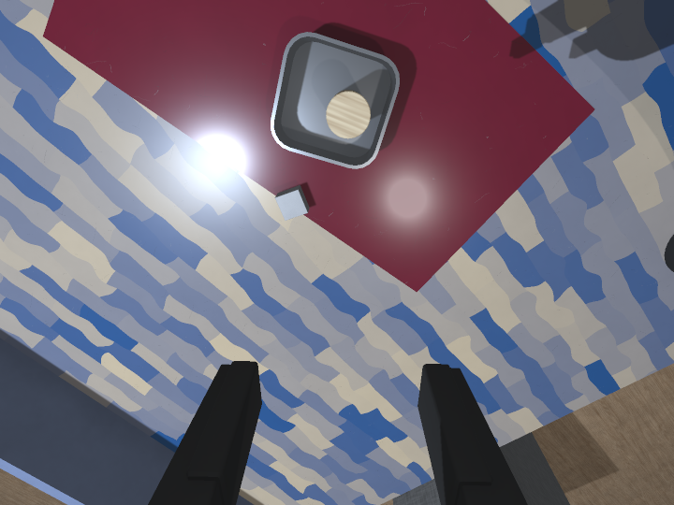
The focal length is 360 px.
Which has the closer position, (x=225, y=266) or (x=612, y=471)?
(x=225, y=266)

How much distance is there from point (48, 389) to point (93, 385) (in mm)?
60

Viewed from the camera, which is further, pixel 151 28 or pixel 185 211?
pixel 185 211

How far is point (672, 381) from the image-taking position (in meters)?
1.562

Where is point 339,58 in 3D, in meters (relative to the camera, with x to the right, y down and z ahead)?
(0.003, -0.210, 0.392)

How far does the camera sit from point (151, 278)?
0.517 metres

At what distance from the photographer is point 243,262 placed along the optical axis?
50.3cm

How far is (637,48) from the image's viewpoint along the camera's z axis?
0.385m

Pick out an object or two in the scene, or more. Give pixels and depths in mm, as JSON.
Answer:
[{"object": "block", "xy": [292, 203], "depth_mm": 443}, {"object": "bin", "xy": [315, 87], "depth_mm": 404}, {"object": "cylinder", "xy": [348, 114], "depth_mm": 340}]

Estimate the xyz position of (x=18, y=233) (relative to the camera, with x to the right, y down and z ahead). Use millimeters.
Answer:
(-433, -26, 492)

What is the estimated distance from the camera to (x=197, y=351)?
1.877ft

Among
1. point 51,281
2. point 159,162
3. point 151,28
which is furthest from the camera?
point 51,281

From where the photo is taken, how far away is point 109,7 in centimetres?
37.9

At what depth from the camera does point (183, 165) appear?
0.448m

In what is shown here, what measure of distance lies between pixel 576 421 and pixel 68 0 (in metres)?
2.167

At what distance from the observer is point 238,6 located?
14.80 inches

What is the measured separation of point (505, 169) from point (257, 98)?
307 mm

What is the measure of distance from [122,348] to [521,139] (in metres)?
0.643
